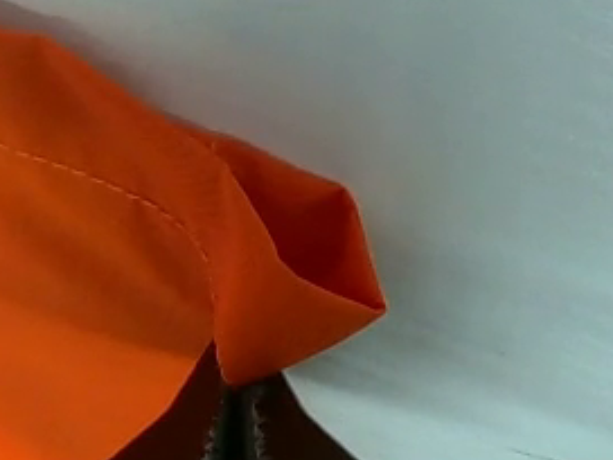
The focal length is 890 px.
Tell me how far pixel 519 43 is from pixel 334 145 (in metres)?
0.03

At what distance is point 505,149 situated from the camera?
132 mm

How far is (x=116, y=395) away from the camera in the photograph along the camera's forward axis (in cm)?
16.9

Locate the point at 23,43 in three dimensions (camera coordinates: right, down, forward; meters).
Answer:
(-0.045, -0.030, 0.138)

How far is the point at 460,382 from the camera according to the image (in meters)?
0.16

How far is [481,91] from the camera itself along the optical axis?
12.9 centimetres

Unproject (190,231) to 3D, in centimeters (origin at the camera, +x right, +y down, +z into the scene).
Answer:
(-2.0, 0.0, 15.0)

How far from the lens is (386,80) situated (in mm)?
131

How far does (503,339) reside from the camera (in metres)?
0.15

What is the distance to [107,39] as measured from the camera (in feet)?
0.45

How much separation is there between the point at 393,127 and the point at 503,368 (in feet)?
0.16

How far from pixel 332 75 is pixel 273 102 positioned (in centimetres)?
1.0

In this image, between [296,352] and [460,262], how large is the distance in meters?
0.03

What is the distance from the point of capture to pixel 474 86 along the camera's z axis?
0.13m
